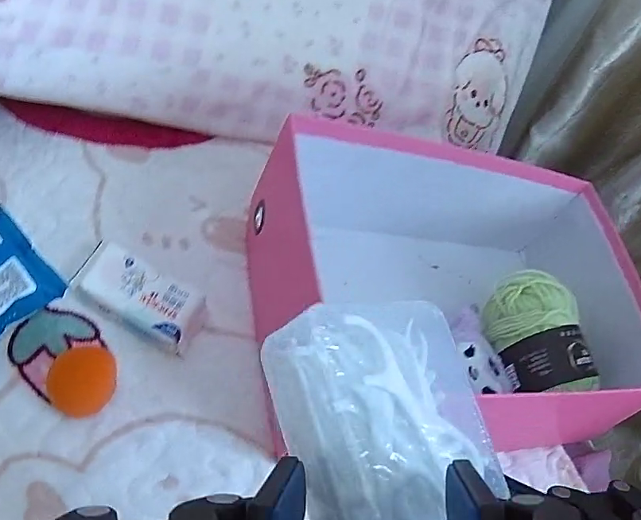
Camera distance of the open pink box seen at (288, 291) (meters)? Its depth is about 0.349 meters.
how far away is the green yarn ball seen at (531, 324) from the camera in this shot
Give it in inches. Its depth is about 17.0 inches.
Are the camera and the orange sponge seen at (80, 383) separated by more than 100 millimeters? Yes
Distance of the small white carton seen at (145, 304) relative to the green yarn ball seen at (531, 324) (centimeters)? Roughly 28.2 centimeters in a straight line.
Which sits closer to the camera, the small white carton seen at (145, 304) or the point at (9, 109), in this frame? Pretty sure it's the small white carton seen at (145, 304).
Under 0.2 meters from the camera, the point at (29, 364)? No
